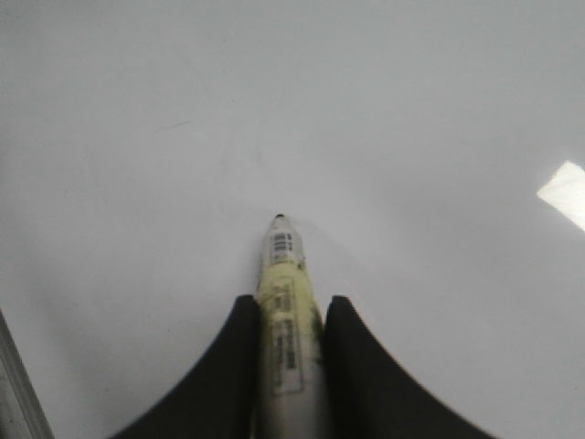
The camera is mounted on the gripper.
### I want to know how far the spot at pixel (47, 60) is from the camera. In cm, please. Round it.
26 centimeters

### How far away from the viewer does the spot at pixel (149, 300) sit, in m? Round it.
0.20 meters

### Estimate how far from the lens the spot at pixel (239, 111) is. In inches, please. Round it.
8 inches

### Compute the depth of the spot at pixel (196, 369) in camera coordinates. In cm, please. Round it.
8 centimeters

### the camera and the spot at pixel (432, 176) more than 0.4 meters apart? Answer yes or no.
no

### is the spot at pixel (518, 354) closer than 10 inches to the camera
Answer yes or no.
yes

